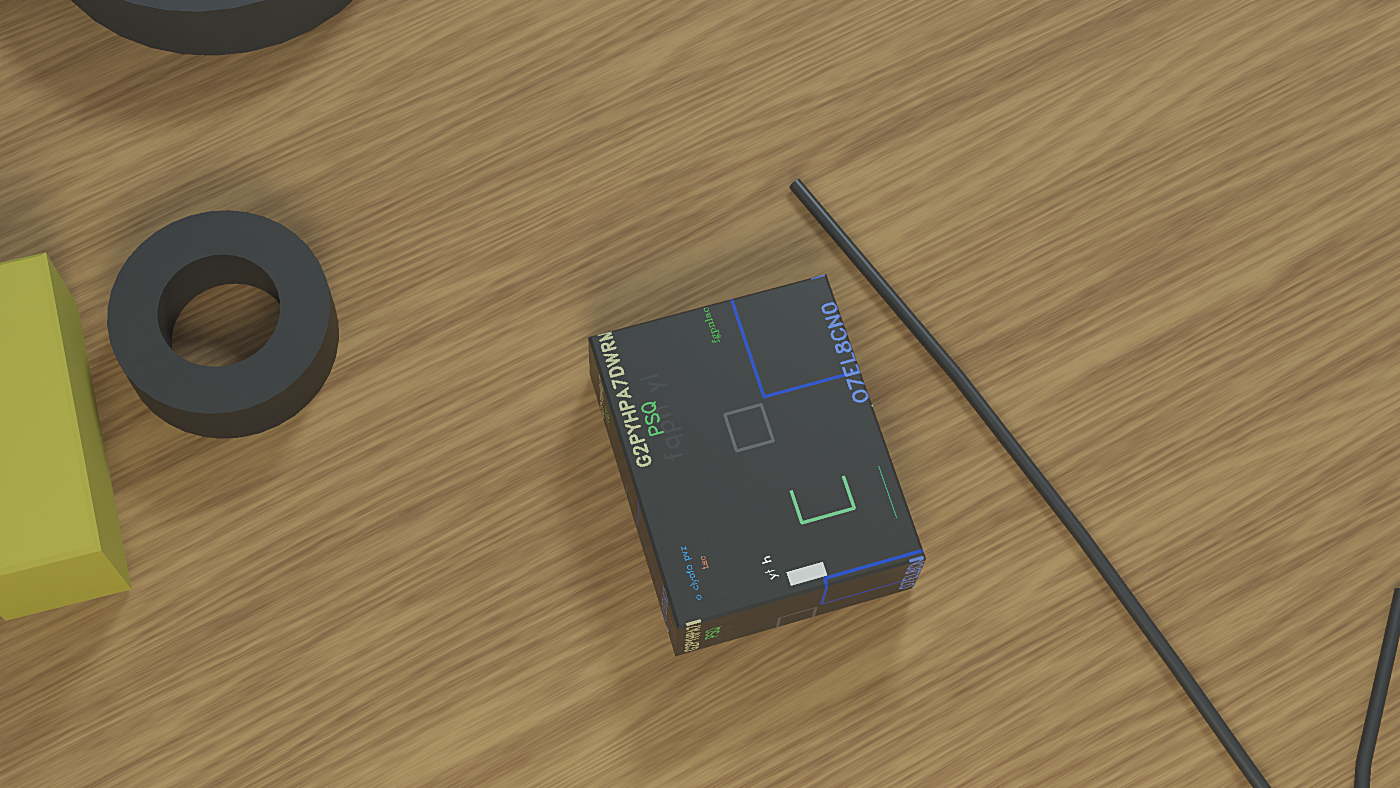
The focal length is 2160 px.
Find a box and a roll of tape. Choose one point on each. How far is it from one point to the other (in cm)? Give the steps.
Box: pixel (753, 464), depth ≈ 54.6 cm
Roll of tape: pixel (202, 267), depth ≈ 57.7 cm
Offset across the image ≈ 15.5 cm
Depth offset = 57.7 − 54.6 = 3.1 cm
Total distance = √(offset across the image² + depth offset²) = √(15.5² + 3.1²) = 15.8 cm
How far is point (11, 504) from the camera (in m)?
0.527
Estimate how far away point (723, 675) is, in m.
0.555
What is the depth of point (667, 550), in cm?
53.7
